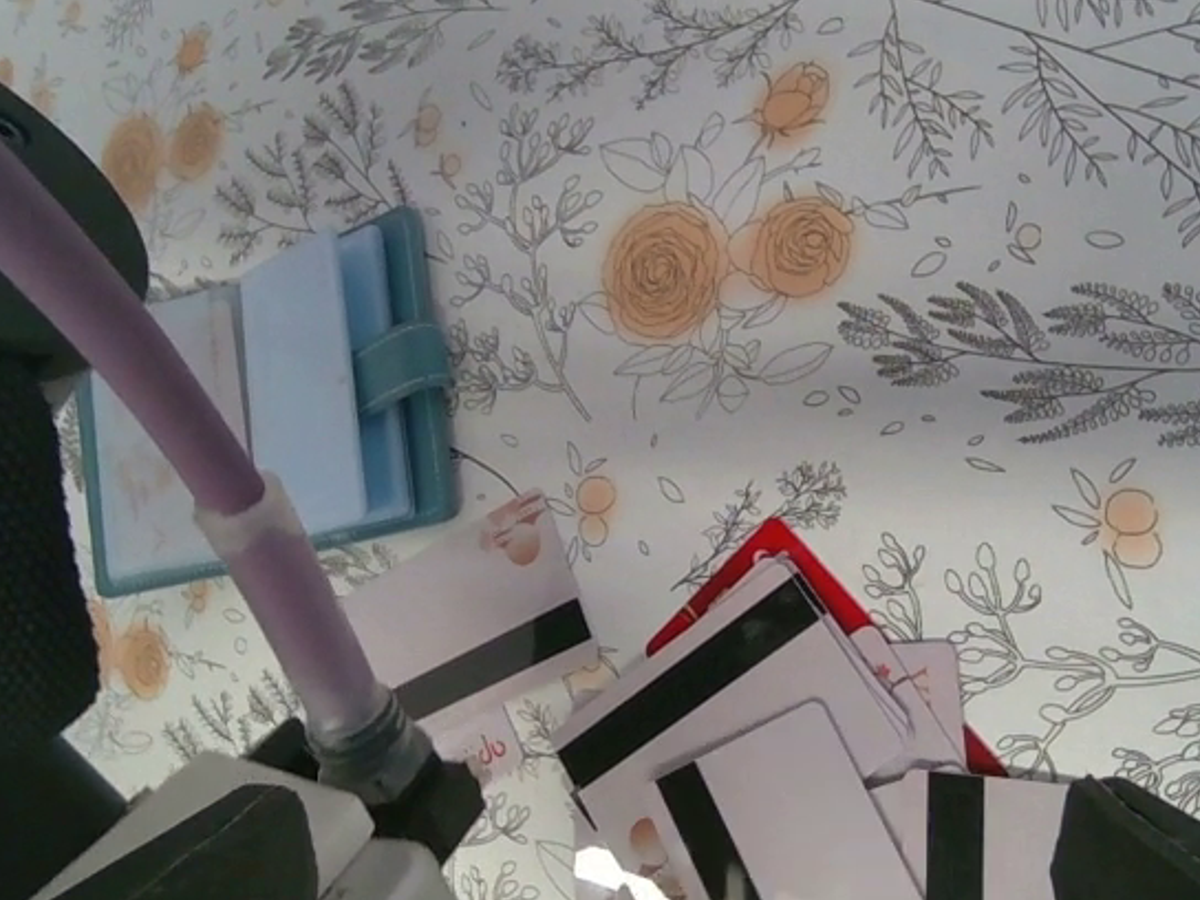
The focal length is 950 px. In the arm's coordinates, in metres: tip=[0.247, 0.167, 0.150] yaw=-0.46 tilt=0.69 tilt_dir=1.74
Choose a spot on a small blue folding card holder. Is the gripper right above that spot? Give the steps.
Small blue folding card holder: at (268, 400)
Where the gripper would land: (972, 695)
Gap right in the picture ≈ -0.222 m
Gap up in the picture ≈ 0.090 m
Picture right, in the arm's axes = (cos(yaw), sin(yaw)) = (cos(-0.46), sin(-0.46)) = (0.896, -0.444)
Picture up, in the arm's axes = (-sin(yaw), cos(yaw)) = (0.444, 0.896)
Move = gap right × picture right + gap up × picture up = -0.222 × (0.896, -0.444) + 0.090 × (0.444, 0.896) = (-0.159, 0.179) m
Target = tip + move = (0.247, 0.167) + (-0.159, 0.179) = (0.088, 0.346) m
Distance to move = √((-0.159)² + 0.179²) = 0.239 m
Lined up (within 0.02 m)? 0.239 ≥ 0.02, so no
